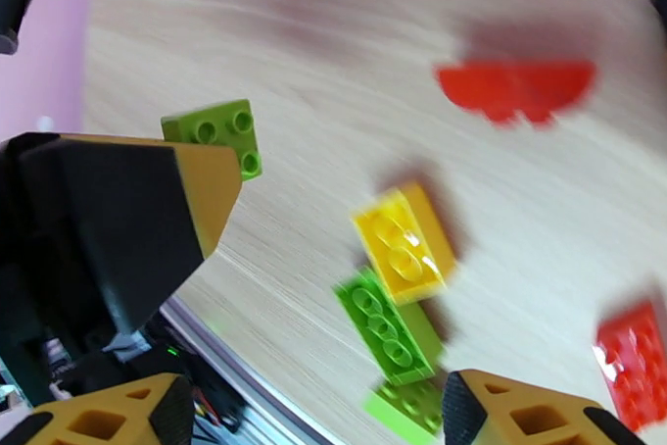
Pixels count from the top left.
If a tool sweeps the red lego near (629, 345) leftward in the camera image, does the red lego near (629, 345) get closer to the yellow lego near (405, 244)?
Yes.
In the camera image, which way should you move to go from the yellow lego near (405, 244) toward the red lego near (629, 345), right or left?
Right.
